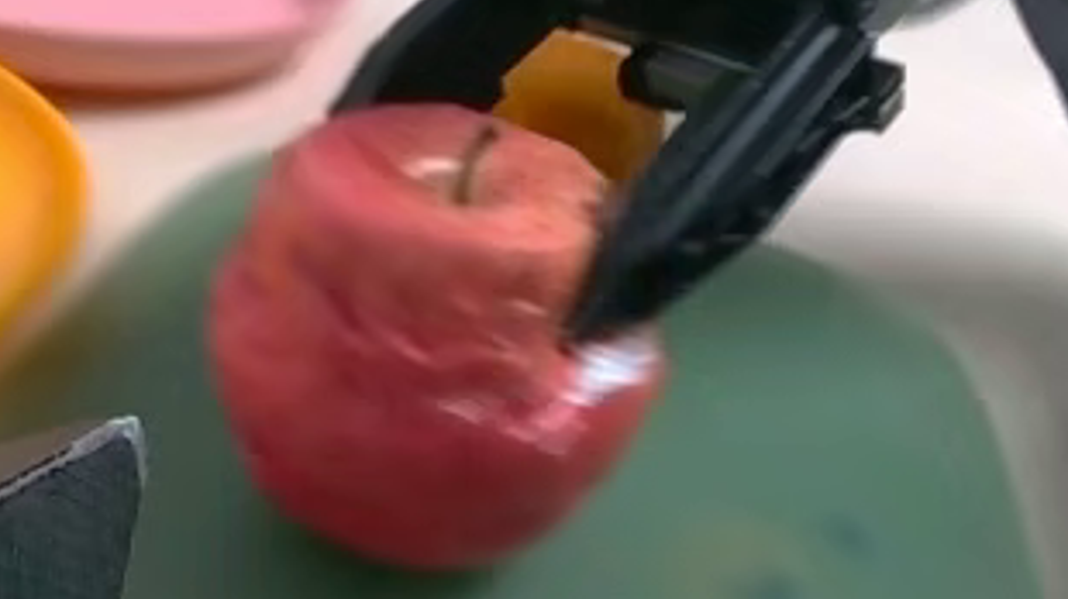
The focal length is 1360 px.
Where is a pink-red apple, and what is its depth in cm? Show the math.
Position in the image: (411, 404)
Opposite edges: (333, 539), (534, 135)
Size in the image = √((534 - 333)² + (539 - 135)²) = 451 px
Physical size ≈ 7.9 cm
Depth = focal length × physical size / size in the image = 1360 × 7.9 / 451 = 23.8 cm
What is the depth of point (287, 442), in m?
0.231
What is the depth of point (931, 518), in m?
0.300
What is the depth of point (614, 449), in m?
0.237
